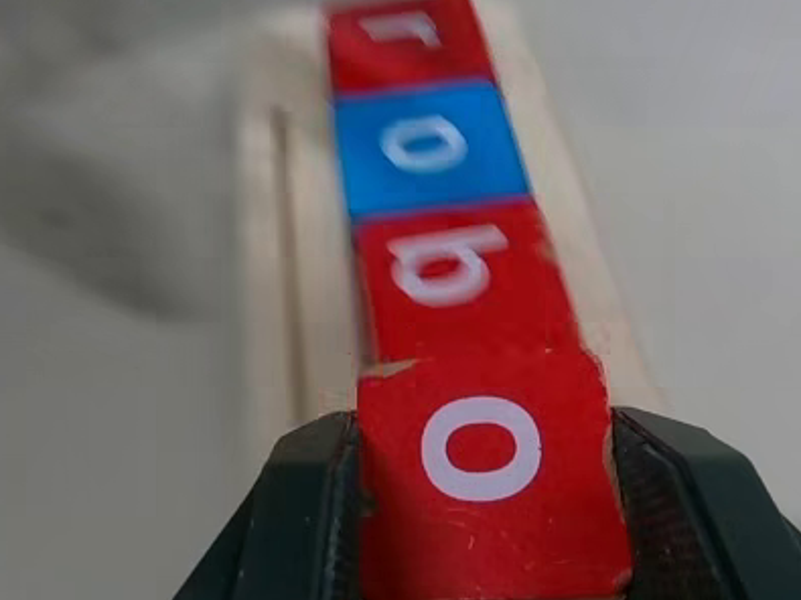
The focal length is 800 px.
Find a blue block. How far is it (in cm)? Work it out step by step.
Pixel: (449, 132)
Edge pixels: (341, 160), (514, 135)
Apparent span = √((514 − 341)² + (160 − 135)²) = 175 px
True span ≈ 2.9 cm
Depth = focal length × true span ÷ apparent span = 800 × 2.9 ÷ 175 = 13.3 cm
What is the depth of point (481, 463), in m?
0.094
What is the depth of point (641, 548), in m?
0.083
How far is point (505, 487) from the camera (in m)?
0.092
